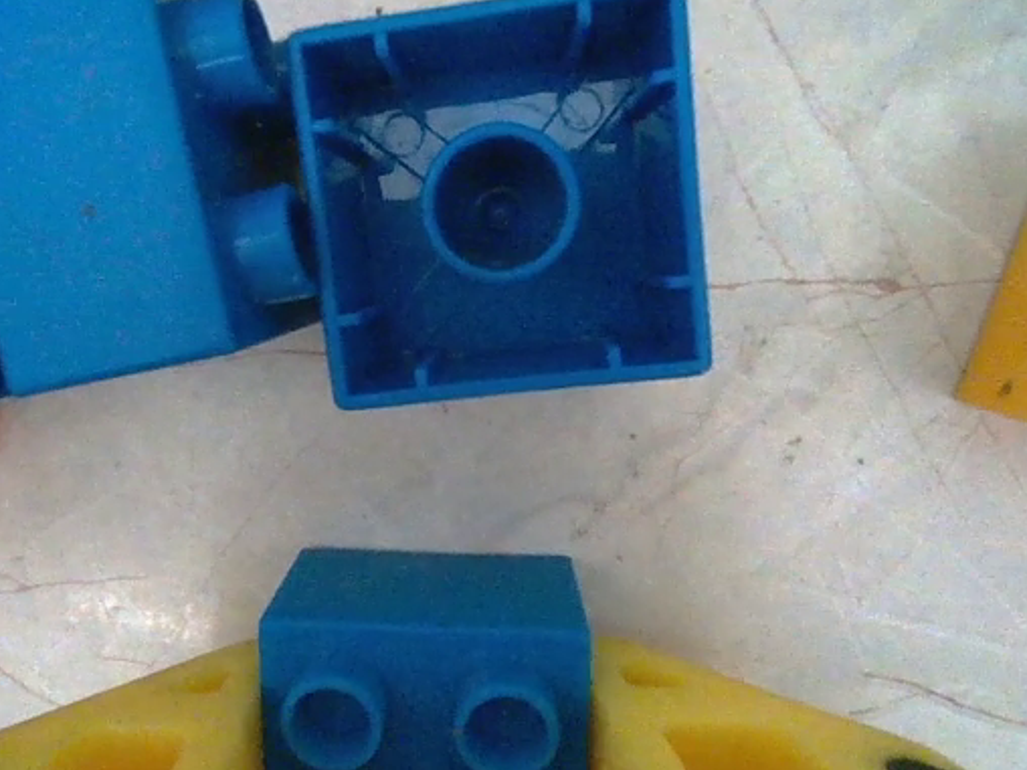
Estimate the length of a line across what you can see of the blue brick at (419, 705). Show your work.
Real size ~ 3.2 cm
Endpoints: (261, 705), (591, 705)
Apparent size = 591 - 261 = 330 px
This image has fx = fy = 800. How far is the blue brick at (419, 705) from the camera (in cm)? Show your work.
Depth = focal length * real size / apparent size = 800 * 3.2 / 330 = 7.8 cm
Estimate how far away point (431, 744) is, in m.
0.07
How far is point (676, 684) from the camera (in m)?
0.08
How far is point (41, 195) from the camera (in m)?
0.06
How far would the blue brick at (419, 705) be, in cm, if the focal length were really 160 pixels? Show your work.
Depth = focal length * real size / apparent size = 160 * 3.2 / 330 = 1.6 cm
